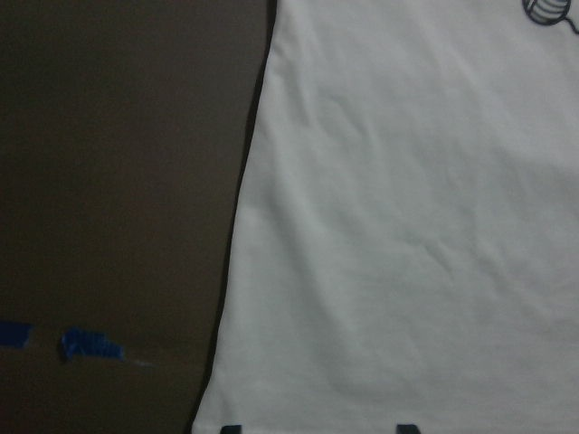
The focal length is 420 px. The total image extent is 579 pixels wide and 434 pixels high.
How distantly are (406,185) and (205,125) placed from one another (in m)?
0.105

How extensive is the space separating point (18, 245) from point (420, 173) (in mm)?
188

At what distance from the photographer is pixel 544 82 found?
0.243m

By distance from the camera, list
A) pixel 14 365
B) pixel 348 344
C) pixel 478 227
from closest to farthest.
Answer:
1. pixel 14 365
2. pixel 348 344
3. pixel 478 227

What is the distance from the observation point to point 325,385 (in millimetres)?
196

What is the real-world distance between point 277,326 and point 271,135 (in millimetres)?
90

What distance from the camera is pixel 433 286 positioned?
215 millimetres

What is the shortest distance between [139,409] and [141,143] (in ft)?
0.377

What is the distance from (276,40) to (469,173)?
122 mm

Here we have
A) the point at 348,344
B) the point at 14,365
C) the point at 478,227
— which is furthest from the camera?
the point at 478,227

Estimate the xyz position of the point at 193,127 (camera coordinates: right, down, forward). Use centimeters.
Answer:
(-4.5, -4.2, 19.4)

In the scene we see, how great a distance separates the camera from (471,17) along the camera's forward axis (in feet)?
0.772

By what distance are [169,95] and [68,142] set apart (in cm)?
4.8

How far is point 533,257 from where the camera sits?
0.755ft

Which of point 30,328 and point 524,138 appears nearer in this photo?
point 30,328

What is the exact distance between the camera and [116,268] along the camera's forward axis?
7.11 inches

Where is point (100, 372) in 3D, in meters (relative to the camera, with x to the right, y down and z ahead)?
(-0.079, 0.064, 0.175)

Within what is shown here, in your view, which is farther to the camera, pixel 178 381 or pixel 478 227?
pixel 478 227

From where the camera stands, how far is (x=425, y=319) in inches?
8.33

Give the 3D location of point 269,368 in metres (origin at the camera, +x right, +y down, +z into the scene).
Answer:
(-0.009, 0.068, 0.191)

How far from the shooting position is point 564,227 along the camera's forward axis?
0.777ft

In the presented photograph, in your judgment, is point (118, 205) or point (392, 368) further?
point (392, 368)

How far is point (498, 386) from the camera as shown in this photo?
21.8 cm
